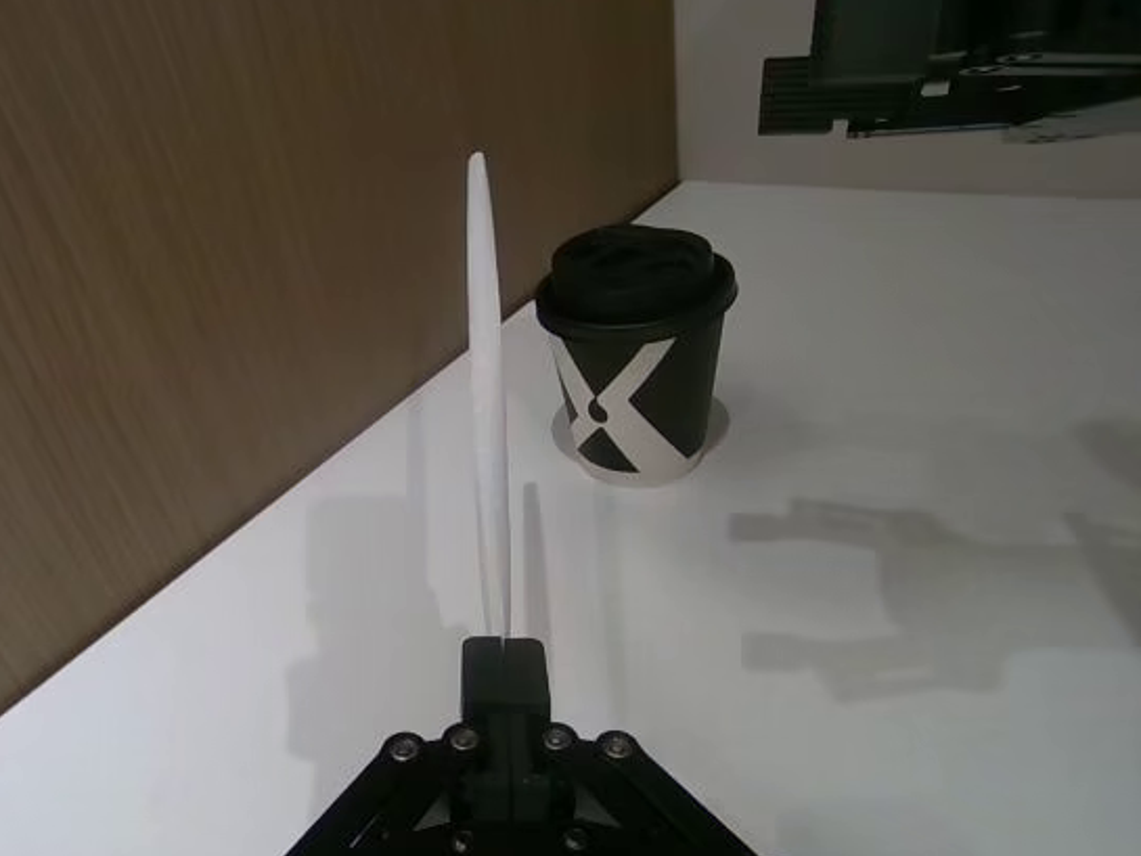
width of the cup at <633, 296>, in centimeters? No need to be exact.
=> 8 centimeters
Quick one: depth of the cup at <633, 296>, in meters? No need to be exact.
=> 0.35 meters
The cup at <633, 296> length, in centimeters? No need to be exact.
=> 12 centimeters
